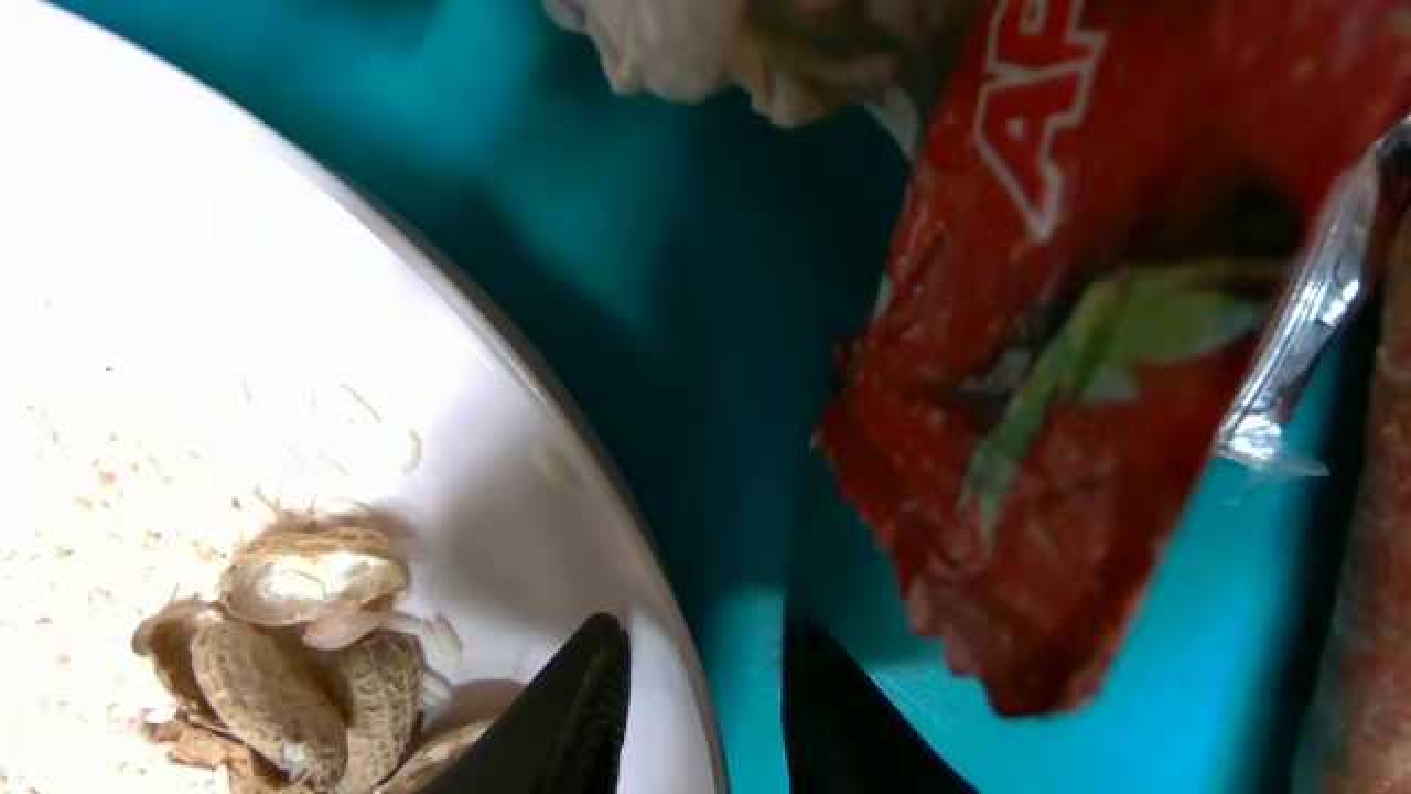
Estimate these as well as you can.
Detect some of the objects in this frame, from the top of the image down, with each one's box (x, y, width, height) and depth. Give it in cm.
red snack wrapper: [816, 0, 595, 715]; 3.1 cm
white plate: [0, 2, 725, 792]; 8.4 cm
clear plastic wrapper: [1219, 121, 192, 355]; 6.8 cm

